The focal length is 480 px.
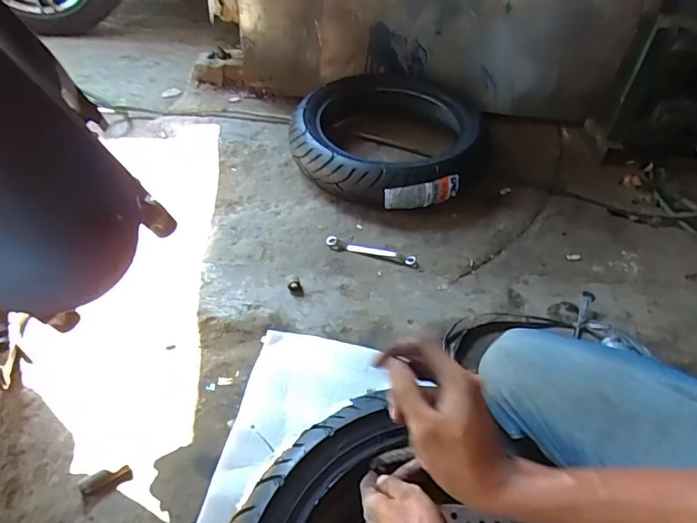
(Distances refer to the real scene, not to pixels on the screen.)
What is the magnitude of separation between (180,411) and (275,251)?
37.6cm

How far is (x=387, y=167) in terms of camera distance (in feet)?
3.405

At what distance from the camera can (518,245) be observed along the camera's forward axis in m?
1.058

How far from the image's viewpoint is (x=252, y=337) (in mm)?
869

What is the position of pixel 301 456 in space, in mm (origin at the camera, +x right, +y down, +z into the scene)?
(-52, 214, 528)

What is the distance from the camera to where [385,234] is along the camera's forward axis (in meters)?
1.064

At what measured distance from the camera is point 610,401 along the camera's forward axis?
48.1 cm

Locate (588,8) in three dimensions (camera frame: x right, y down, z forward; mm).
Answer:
(570, -601, 1145)

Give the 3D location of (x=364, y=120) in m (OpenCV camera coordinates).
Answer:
(0.044, -0.390, 1.335)

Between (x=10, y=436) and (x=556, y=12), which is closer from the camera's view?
(x=10, y=436)

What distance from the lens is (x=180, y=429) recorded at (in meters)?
0.748

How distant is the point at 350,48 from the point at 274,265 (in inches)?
29.75

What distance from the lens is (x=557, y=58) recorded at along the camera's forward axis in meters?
1.255

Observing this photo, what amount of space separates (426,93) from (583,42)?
405mm

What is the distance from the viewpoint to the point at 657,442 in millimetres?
454

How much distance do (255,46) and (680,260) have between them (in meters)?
1.241

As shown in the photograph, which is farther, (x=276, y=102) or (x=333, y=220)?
(x=276, y=102)

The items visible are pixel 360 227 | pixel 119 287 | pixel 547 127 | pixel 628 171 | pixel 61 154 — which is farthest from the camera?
pixel 547 127

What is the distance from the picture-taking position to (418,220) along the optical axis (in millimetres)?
1102

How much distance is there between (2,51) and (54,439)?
598 millimetres

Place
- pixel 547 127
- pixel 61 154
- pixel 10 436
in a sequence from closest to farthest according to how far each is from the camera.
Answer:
pixel 61 154, pixel 10 436, pixel 547 127

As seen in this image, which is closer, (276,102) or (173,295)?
(173,295)

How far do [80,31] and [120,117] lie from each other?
63.1 centimetres
